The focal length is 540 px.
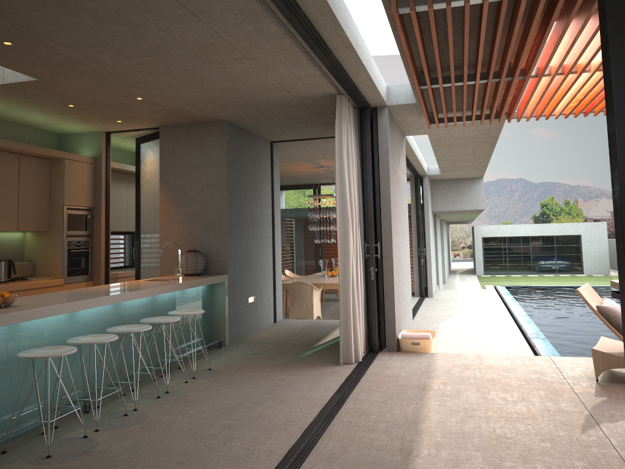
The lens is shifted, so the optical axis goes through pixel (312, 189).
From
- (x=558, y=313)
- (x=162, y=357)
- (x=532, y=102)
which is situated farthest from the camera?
(x=558, y=313)

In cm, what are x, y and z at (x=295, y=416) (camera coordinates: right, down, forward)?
(-13, 173, 410)

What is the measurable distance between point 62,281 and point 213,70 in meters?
3.75

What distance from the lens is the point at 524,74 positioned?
5028mm

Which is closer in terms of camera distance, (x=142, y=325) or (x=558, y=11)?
(x=558, y=11)

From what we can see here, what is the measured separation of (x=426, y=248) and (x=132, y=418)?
11183mm

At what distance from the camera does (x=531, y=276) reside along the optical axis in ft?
92.9

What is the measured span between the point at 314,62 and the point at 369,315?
3167 mm

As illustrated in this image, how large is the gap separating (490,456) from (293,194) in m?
13.2

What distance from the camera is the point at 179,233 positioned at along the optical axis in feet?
23.9

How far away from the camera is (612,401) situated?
4.33m

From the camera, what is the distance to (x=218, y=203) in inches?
282

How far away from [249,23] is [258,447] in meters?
2.96

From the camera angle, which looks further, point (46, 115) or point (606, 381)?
point (46, 115)

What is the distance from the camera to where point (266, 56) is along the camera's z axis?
475cm

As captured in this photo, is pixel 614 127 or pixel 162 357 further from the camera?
pixel 162 357

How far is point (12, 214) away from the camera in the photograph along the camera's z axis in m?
6.54

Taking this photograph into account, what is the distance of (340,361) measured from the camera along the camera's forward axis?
5698mm

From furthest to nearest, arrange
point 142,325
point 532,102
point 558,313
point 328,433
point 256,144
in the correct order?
1. point 558,313
2. point 256,144
3. point 532,102
4. point 142,325
5. point 328,433

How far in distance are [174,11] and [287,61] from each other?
1343 mm

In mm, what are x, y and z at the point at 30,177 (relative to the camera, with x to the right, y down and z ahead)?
(-3574, -150, 6844)

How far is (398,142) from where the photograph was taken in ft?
25.3

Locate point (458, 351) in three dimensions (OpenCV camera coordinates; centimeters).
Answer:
(209, 231, 770)
